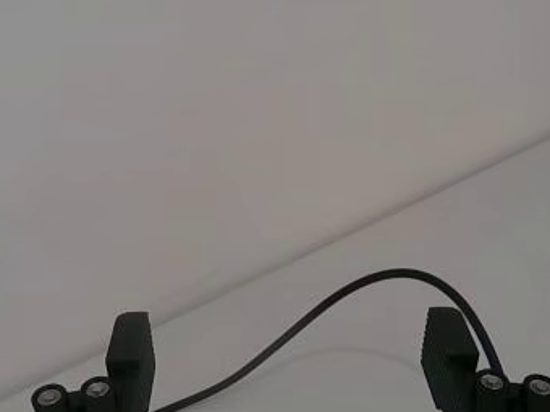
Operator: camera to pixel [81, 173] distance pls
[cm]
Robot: 38.9 cm
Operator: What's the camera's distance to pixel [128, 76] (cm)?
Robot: 39.0 cm
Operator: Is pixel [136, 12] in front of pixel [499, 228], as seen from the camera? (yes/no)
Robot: yes
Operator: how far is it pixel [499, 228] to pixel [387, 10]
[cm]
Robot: 19.4 cm
